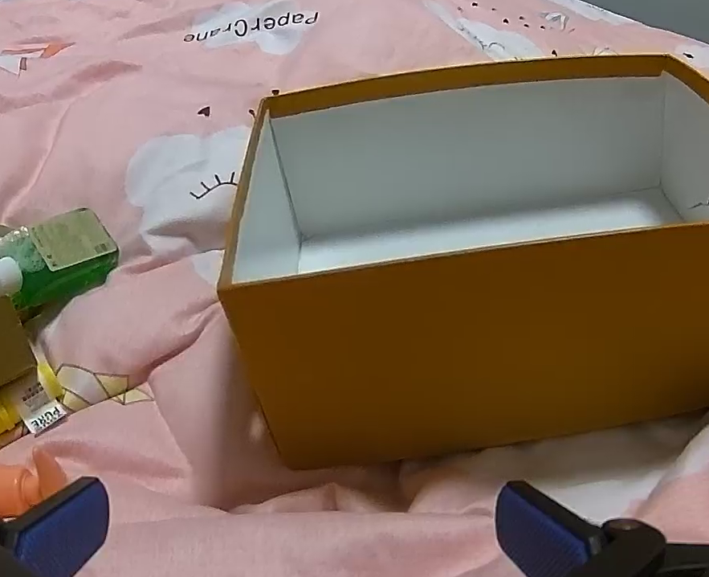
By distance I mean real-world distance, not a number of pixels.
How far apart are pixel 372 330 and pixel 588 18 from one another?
1163 mm

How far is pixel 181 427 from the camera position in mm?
314

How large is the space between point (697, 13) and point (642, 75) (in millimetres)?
2046

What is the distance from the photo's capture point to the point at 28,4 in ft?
2.400

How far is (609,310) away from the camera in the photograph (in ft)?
0.781

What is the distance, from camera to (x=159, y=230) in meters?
0.402

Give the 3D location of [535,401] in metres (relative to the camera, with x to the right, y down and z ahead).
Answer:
(0.085, 0.051, 0.270)

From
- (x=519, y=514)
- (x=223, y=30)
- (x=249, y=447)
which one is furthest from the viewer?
(x=223, y=30)

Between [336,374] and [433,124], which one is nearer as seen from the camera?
[336,374]

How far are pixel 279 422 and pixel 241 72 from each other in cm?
48.2

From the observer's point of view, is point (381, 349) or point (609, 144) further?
point (609, 144)

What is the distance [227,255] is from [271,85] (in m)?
0.442

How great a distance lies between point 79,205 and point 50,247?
0.212ft

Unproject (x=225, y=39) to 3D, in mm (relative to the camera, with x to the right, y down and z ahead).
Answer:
(-155, -313, 696)

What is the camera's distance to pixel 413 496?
0.899 feet

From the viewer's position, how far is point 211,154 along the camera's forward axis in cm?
45.1

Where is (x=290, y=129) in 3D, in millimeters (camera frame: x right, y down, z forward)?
(-43, -111, 410)

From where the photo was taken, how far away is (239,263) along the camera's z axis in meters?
0.263

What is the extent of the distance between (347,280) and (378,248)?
0.219 m

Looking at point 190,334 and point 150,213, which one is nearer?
point 190,334

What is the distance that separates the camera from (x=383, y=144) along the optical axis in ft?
1.382

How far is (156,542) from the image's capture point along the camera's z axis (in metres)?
0.212

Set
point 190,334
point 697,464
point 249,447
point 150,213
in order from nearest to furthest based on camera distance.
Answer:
point 697,464
point 249,447
point 190,334
point 150,213
